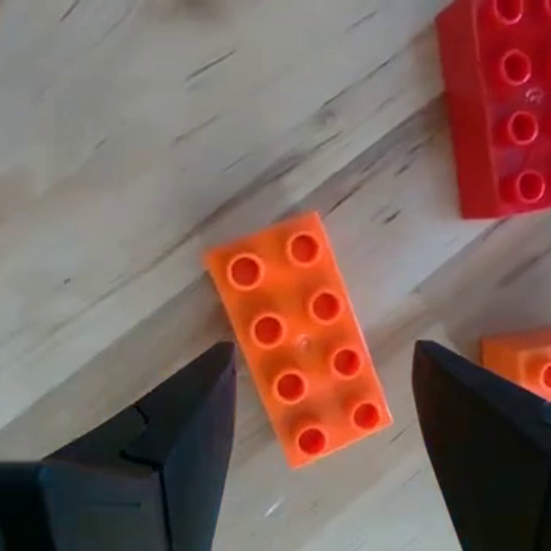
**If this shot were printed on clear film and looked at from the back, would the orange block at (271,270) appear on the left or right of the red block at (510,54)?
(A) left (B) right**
B

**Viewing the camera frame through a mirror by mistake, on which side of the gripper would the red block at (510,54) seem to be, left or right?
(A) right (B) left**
B

